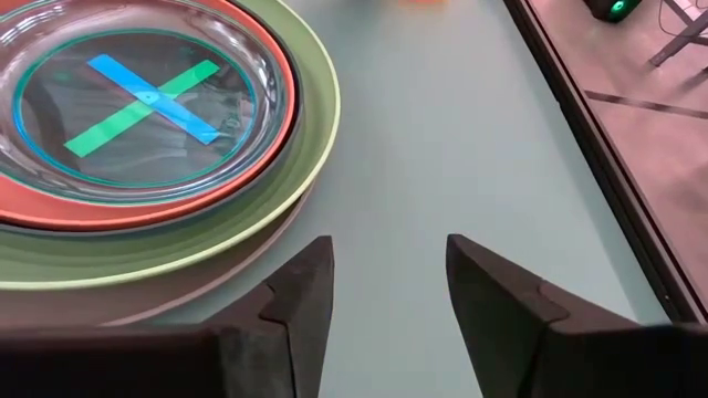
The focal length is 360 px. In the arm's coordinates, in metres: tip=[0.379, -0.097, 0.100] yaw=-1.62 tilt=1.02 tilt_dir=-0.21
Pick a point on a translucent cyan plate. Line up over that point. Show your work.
Translucent cyan plate: at (148, 86)
Going straight down, the gripper lands at: (326, 344)
Gap right in the image ~ -0.120 m
Gap up in the image ~ 0.128 m
Image right, in the arm's axes = (cos(yaw), sin(yaw)) = (cos(-1.62), sin(-1.62)) = (-0.049, -0.999)
Image up, in the arm's axes = (-sin(yaw), cos(yaw)) = (0.999, -0.049)
Move = gap right * image right + gap up * image up = -0.120 * (-0.049, -0.999) + 0.128 * (0.999, -0.049) = (0.134, 0.114) m
Target = tip + move = (0.379, -0.097) + (0.134, 0.114) = (0.513, 0.017) m
Distance to move = sqrt(0.134**2 + 0.114**2) = 0.176 m
Lined up before moving (within 0.02 m)? 0.176 >= 0.02, so no
